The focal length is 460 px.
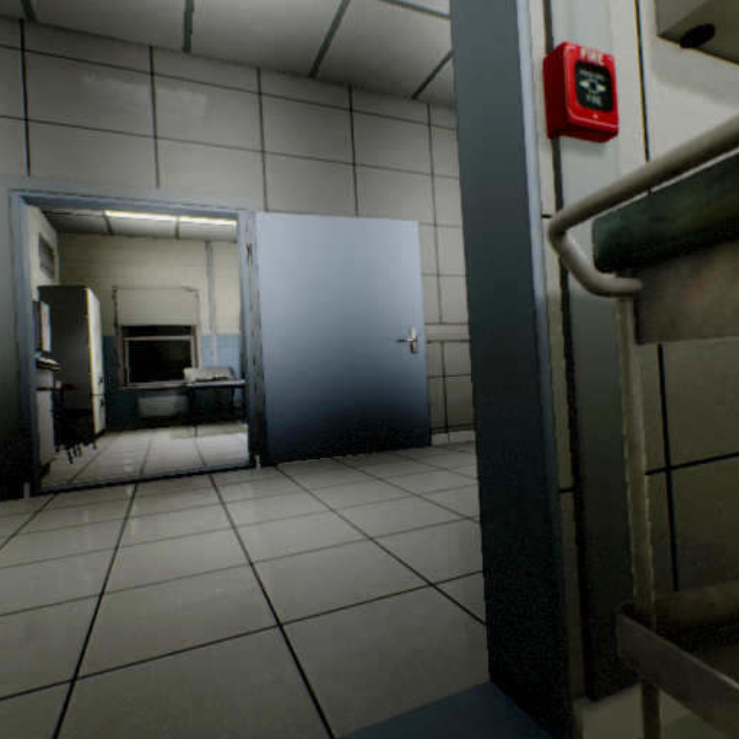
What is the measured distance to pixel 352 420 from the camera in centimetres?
391

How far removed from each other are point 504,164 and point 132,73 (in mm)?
3791

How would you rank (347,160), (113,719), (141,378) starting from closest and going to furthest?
(113,719) < (347,160) < (141,378)

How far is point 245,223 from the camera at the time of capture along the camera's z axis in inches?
149

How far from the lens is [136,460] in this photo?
14.8 ft

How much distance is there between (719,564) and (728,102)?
1027mm

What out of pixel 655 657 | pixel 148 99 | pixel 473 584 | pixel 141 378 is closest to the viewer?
pixel 655 657

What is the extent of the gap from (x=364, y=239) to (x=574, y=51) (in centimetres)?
327

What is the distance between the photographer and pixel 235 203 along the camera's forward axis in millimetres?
3725

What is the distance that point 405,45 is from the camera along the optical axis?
3.69 metres

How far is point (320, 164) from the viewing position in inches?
160

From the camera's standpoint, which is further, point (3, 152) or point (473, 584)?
point (3, 152)

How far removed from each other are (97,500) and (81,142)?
8.28 ft

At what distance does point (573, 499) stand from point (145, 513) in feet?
7.95

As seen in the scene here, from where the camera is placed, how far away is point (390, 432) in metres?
4.02

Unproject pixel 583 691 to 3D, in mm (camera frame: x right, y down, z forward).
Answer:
(381, 575, 829)

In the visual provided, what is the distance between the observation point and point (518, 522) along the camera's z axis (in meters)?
0.89

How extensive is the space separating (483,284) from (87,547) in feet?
6.88

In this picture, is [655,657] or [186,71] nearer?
[655,657]

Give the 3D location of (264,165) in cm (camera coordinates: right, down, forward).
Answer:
(-88, -169, 386)

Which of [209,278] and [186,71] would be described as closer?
[186,71]

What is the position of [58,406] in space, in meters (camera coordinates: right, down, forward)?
(-4.11, 0.49, 6.10)

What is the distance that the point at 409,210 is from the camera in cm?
439
